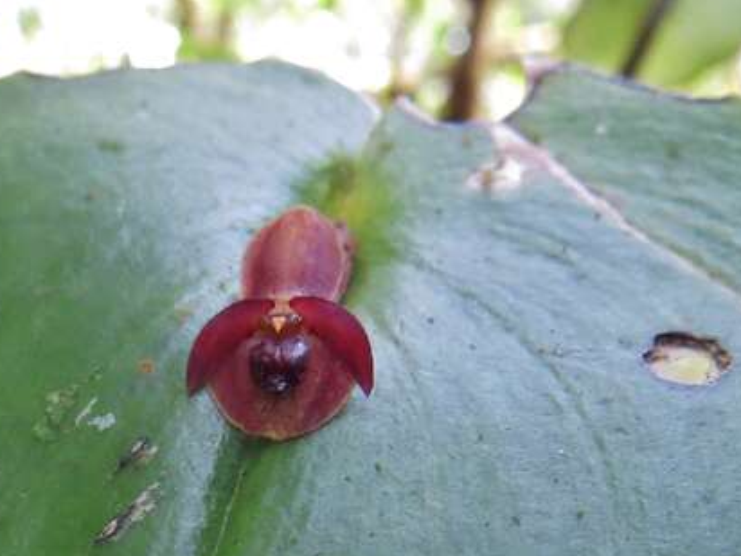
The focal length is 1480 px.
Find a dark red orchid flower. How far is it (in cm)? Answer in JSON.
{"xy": [286, 333], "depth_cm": 10.2}
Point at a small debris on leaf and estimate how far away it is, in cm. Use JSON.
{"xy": [128, 517], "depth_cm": 9.4}
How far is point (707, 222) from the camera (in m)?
0.107
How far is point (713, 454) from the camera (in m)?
0.092
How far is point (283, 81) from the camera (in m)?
0.130
